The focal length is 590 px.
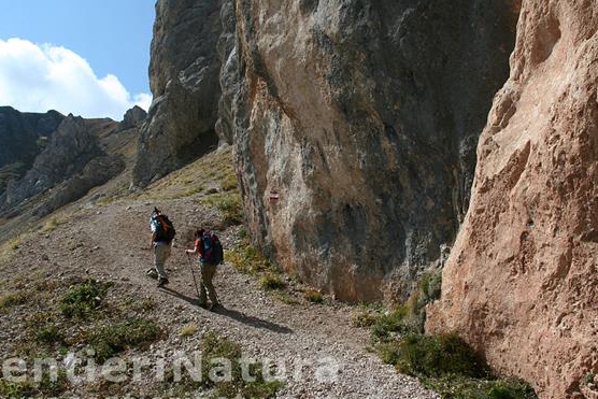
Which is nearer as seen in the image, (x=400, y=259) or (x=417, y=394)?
(x=417, y=394)

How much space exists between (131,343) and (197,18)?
55.8 metres

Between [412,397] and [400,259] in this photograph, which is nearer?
[412,397]

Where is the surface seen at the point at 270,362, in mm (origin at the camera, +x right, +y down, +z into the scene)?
(-626, 3587, 12988)

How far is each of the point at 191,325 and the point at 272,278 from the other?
16.8 ft

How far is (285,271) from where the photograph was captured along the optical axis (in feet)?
69.4

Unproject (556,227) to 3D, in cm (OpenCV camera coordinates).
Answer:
(428, 46, 989)

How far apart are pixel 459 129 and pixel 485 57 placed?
181cm

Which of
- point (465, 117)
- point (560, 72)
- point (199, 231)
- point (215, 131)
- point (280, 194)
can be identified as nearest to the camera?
point (560, 72)

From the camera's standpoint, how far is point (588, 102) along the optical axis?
9113 millimetres

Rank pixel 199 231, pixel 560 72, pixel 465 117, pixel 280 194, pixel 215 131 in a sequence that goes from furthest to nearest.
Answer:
pixel 215 131
pixel 280 194
pixel 199 231
pixel 465 117
pixel 560 72

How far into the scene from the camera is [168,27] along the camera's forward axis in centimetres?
6606

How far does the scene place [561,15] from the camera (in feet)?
35.8

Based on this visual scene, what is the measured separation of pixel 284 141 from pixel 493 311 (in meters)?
11.9

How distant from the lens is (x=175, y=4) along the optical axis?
66.1 m

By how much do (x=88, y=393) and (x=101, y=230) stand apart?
46.0ft

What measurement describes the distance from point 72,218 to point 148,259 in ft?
32.2

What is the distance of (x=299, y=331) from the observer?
1563 cm

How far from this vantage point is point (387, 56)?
16.2 meters

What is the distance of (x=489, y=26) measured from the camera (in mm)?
14382

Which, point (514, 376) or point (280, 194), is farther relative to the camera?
point (280, 194)

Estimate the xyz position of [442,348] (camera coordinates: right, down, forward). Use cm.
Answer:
(292, 304, 1209)

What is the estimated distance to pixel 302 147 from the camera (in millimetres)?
20264
